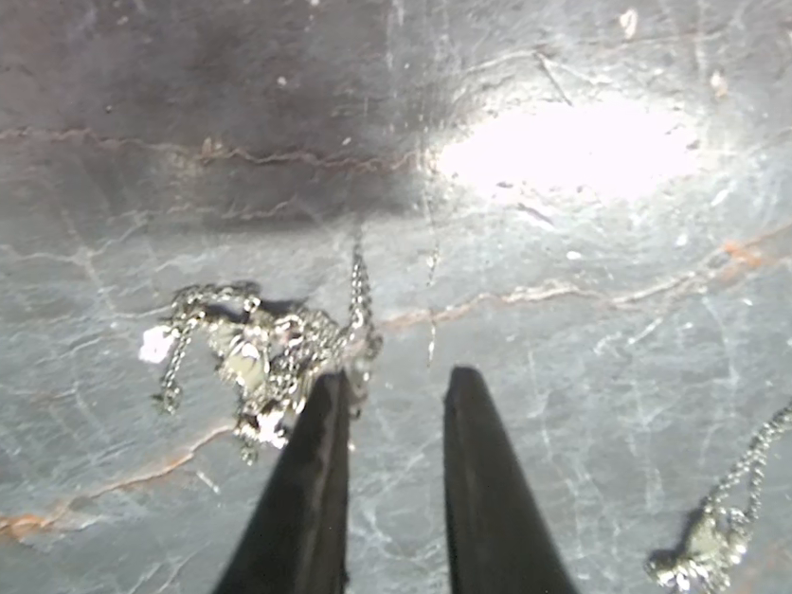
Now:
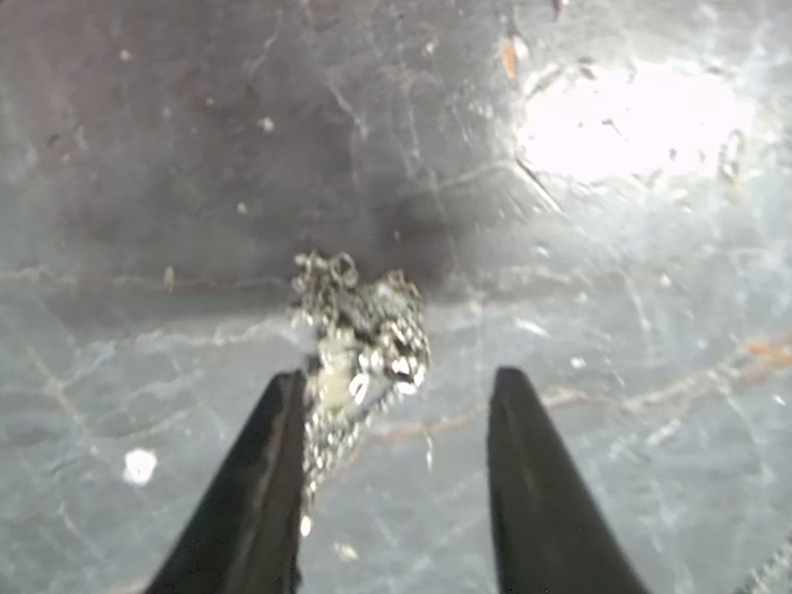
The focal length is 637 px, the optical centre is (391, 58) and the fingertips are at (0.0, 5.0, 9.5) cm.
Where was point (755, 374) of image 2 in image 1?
[729, 276]
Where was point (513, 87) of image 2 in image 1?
out of view
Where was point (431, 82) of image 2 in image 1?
out of view
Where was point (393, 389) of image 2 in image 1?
[405, 274]
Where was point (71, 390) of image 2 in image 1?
[100, 260]
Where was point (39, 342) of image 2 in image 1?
[74, 207]
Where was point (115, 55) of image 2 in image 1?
out of view
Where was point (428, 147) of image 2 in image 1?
[456, 33]
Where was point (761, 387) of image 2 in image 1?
[733, 289]
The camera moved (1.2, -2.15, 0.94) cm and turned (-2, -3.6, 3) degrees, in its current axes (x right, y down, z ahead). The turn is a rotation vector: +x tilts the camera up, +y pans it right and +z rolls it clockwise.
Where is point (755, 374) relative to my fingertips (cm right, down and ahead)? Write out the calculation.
Match in image 1: (729, 276)
Lens distortion: small
Corrected for the turn = (729, 276) rotated by (2, 3.6, -3) degrees = (789, 240)
Shift in y = 240 - 374 = -134 px
Pixels from centre = 240 - 58 = 182 px
Depth = (focal length * move down - pixels from centre * move ahead) / shift = (637 * (-2.15) - 182 * 0.94) / (-134) = (-1369.55 - 171.08) / (-134) = -1540.63 / (-134) = 11.5 cm
Right of the camera: about 6.6 cm
Down from the camera: about 5.4 cm
From the fingertips = (right, down, depth) - fingertips = (6.6, 5.4, 11.5) - (0.0, 5.0, 9.5) = (6.6, 0.4, 2.0) cm
Is that point where the fingertips would close? no
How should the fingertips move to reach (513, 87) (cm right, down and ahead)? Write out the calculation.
Match in image 1: out of view, so can't triangulate
Estimated depth: about 9.6 cm
Right of the camera = (x - centre x) * depth / focal length = (513 - 391) * 9.6 / 637 = 1.8 cm
Down from the camera = (y - centre y) * depth / focal length = (87 - 58) * 9.6 / 637 = 0.4 cm
From the fingertips = (right, down, depth) - fingertips = (1.8, 0.4, 9.6) - (0.0, 5.0, 9.5) = (1.8, -4.6, 0.1) cm
Is that point where the fingertips would close? no
